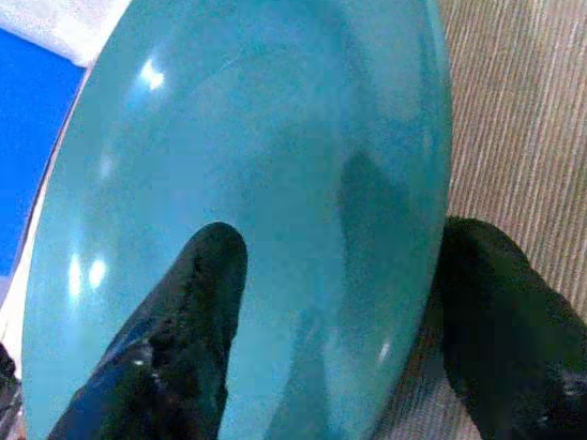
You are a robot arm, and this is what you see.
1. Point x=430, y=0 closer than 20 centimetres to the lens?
Yep
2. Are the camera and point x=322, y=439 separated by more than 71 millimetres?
Yep
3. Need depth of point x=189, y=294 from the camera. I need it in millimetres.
74 millimetres
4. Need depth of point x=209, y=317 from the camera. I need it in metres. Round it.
0.07 metres
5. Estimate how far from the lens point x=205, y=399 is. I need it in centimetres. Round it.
7 centimetres
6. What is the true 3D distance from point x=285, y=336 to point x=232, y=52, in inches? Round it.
5 inches
